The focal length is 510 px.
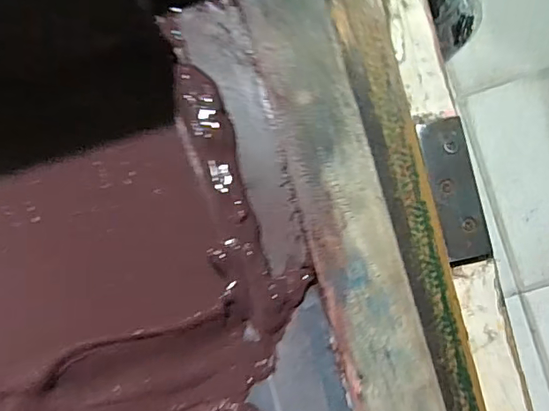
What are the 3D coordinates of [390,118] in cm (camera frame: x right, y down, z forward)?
(6.2, -4.4, 27.4)

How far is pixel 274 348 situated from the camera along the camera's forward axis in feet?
0.857

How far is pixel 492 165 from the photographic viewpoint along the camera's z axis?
97.2 centimetres

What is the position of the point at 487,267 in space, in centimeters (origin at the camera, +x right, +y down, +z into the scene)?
(11.5, 3.4, 26.3)

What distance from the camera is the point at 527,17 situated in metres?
1.050

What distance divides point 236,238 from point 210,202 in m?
0.025

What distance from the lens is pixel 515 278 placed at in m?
0.943

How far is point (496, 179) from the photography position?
972 mm

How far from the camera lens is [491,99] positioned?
38.25 inches

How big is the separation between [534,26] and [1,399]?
1.118 m

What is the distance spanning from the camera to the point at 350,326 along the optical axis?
0.219m

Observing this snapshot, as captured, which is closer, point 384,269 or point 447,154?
point 384,269

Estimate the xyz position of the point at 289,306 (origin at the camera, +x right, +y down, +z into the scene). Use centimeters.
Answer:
(0.9, 5.4, 26.2)

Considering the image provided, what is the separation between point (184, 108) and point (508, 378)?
22.5 centimetres

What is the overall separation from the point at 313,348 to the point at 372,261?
65 mm

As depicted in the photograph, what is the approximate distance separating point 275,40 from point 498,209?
0.850 meters

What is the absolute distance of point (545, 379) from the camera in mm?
899

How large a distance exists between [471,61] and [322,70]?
0.885 m

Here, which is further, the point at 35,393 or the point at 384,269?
the point at 35,393

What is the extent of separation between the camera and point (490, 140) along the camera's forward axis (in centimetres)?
96.9
